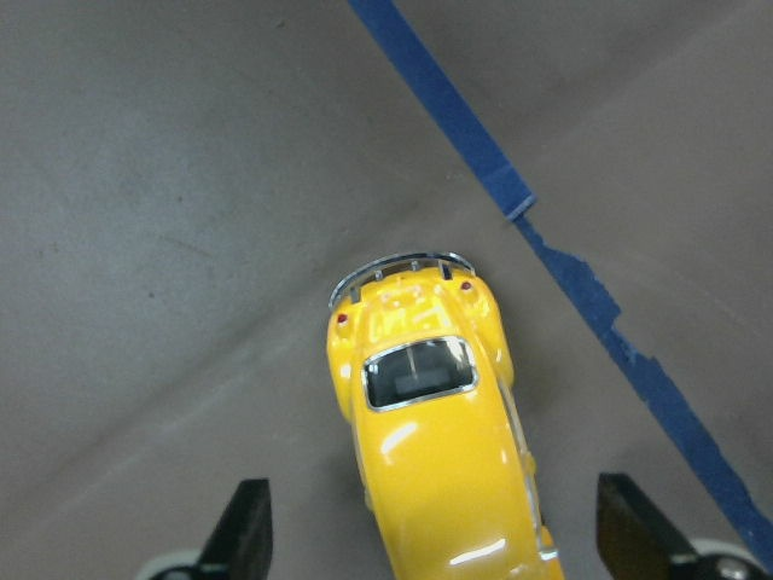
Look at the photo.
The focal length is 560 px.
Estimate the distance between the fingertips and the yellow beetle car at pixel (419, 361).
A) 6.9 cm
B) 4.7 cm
B
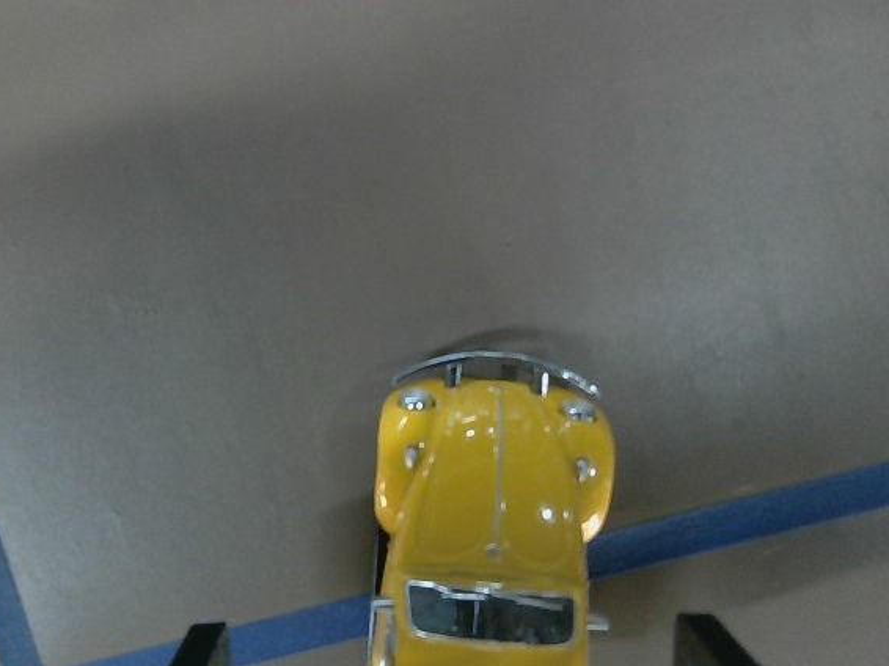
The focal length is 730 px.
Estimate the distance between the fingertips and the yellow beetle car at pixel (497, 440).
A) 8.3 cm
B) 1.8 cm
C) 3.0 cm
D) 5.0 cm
D
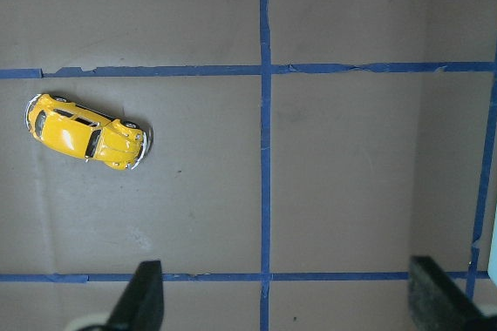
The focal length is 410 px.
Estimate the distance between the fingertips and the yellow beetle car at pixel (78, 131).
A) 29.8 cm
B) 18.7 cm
A
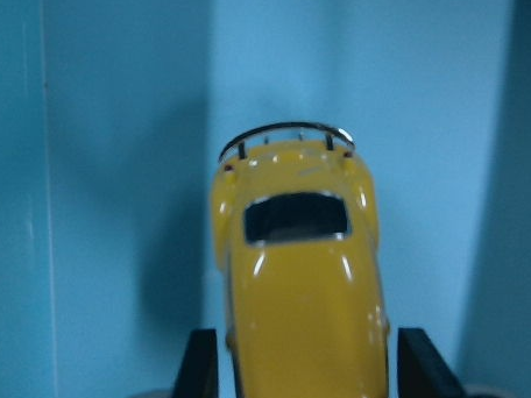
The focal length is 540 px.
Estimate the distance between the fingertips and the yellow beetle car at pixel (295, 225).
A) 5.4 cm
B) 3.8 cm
A
